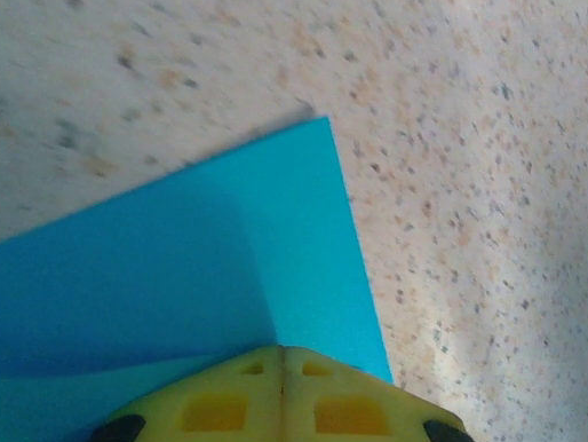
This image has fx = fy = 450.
Operator: aim check on the blue paper @ (231, 257), tolerance 1.3 centimetres
[a] No
[b] Yes
Robot: a
